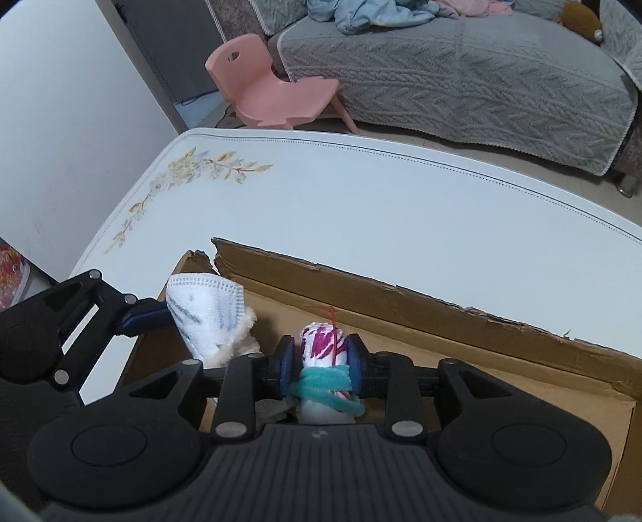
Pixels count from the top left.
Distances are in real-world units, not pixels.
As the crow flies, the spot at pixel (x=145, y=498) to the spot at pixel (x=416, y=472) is 4.8 cm.
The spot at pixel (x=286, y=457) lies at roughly 5.0 cm from the camera.
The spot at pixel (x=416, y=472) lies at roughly 4.5 cm from the camera.
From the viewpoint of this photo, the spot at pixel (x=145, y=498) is 3.3 cm away.
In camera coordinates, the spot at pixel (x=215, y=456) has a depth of 4.8 cm.
